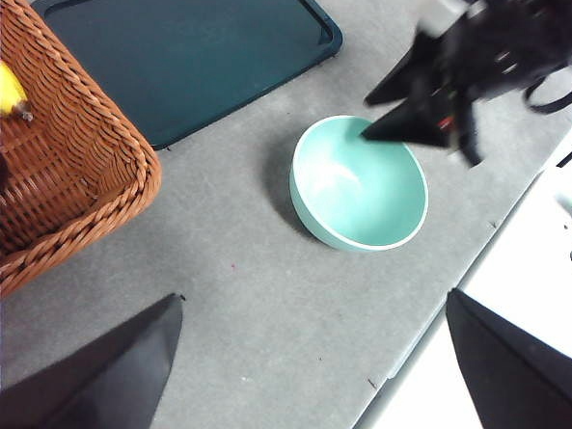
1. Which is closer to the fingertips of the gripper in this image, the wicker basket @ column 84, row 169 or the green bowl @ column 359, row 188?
the wicker basket
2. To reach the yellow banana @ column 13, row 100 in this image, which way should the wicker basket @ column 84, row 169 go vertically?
up
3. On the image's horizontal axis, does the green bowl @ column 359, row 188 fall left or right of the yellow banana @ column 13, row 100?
right
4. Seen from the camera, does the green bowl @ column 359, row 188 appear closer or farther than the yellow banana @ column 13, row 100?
farther
